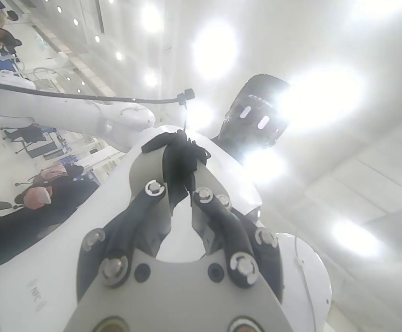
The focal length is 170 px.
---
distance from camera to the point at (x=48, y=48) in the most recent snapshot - 5.09 m
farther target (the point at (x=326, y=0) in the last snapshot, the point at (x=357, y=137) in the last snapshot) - The point at (x=357, y=137) in the last snapshot
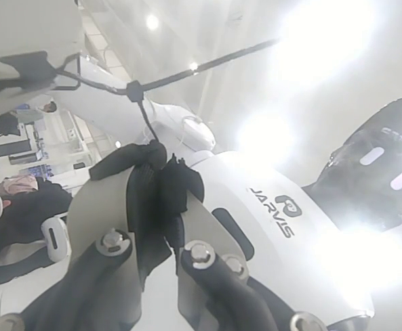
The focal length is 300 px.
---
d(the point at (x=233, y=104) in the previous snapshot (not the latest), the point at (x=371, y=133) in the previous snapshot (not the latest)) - 3.64 m
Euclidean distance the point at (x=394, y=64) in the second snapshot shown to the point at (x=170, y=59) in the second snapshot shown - 3.49 m
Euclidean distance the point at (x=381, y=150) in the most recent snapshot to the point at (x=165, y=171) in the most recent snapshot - 0.46 m
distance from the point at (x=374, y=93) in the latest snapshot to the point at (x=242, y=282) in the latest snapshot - 4.20 m
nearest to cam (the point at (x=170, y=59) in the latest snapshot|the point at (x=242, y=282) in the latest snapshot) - The point at (x=242, y=282) in the latest snapshot
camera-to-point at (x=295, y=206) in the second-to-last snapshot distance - 4.52 m
